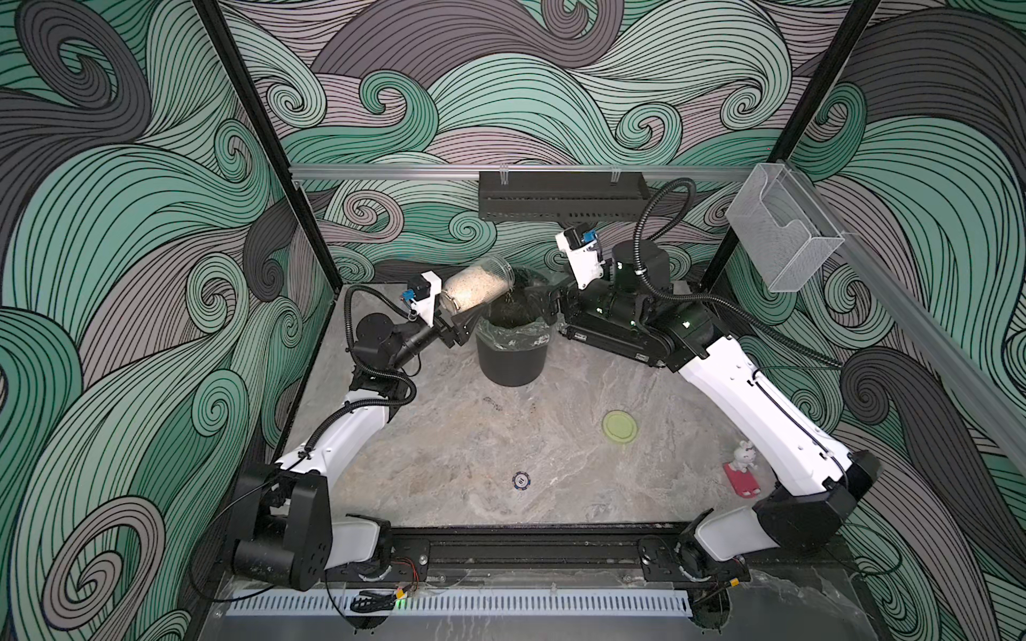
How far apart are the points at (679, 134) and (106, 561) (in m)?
1.301
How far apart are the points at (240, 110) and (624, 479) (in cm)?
115.2
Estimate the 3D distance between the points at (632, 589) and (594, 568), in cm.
7.3
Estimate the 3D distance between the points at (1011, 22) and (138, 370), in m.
1.348
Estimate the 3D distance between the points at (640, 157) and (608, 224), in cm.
20.4
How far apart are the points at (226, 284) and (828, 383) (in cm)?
126.9
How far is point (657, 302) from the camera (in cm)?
50.1
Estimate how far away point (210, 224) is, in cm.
74.3
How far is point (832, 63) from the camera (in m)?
0.777
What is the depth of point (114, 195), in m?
0.563
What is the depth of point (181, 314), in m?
0.679
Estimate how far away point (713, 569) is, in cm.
64.0
